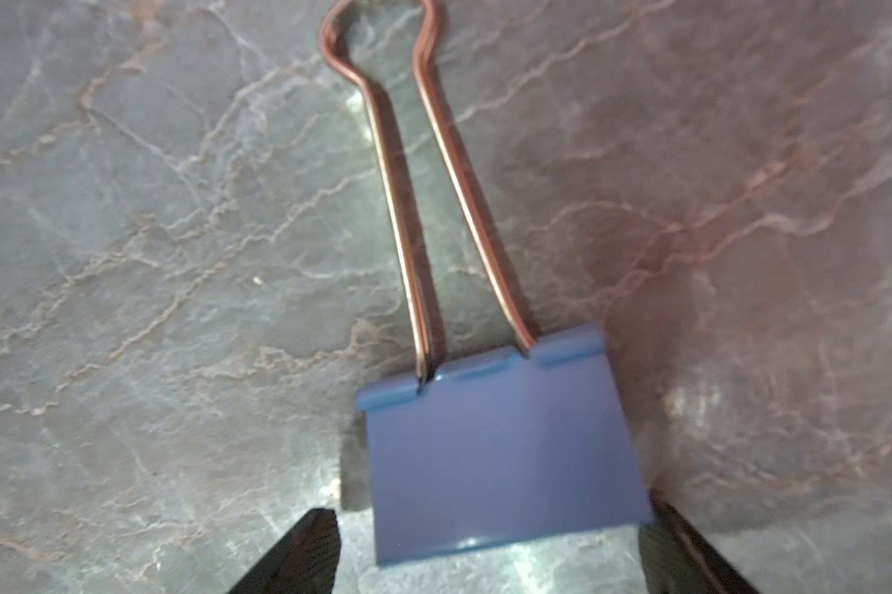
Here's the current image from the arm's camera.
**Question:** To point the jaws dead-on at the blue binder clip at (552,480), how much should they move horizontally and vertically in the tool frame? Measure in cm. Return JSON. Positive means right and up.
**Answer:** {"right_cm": 1.3, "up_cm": 2.4}

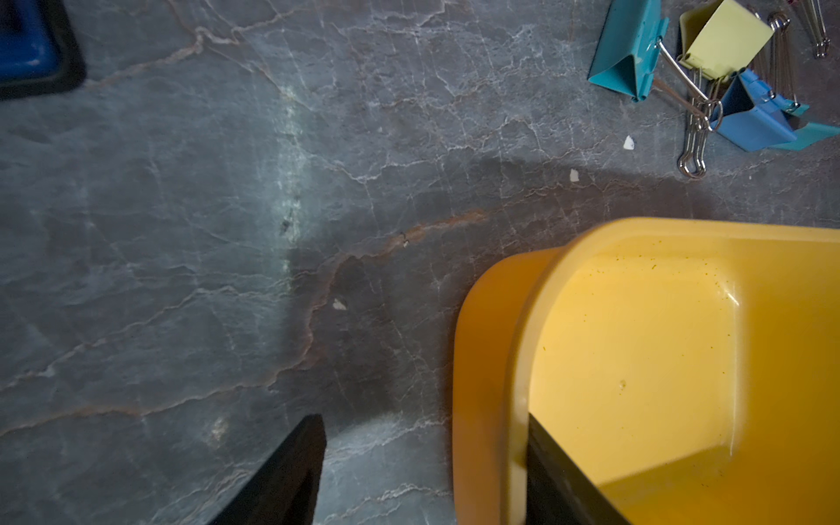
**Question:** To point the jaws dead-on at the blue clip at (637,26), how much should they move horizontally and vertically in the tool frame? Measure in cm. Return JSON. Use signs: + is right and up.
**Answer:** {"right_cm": 11.6, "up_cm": 12.1}

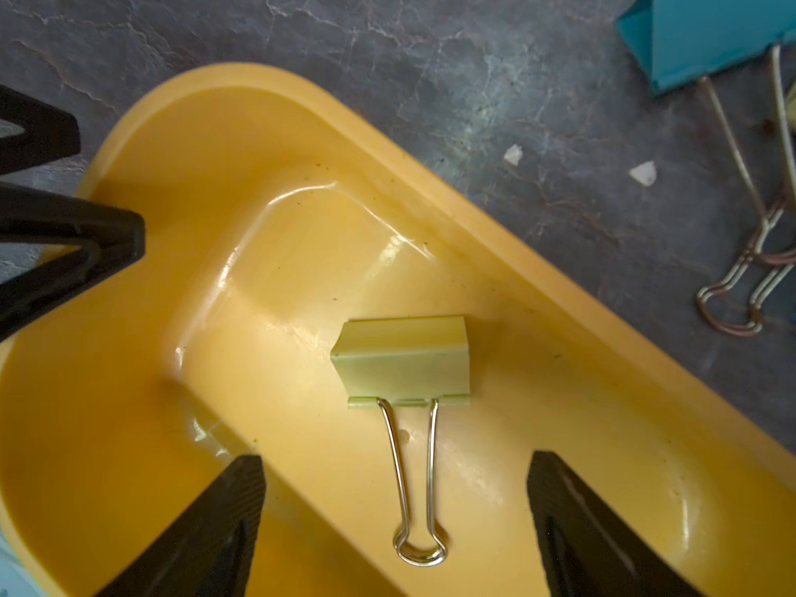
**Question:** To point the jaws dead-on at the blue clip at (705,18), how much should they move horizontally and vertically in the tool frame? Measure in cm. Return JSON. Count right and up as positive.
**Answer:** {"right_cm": 10.2, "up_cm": 10.6}

